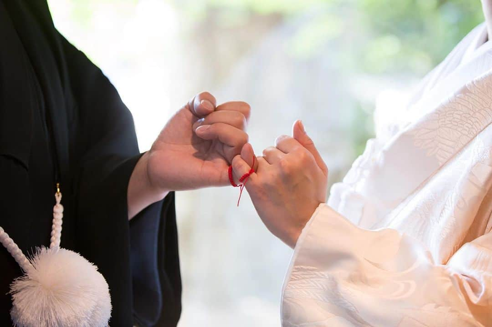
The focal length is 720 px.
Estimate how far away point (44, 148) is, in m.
0.799
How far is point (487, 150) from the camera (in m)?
0.723
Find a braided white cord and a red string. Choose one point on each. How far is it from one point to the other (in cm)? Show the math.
Braided white cord: pixel (56, 222), depth ≈ 79.6 cm
Red string: pixel (241, 179), depth ≈ 74.3 cm
Gap across the image ≈ 20.9 cm
Depth gap = 79.6 − 74.3 = 5.3 cm
Distance = √(gap across the image² + depth gap²) = √(20.9² + 5.3²) = 21.6 cm
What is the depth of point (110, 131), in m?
0.899
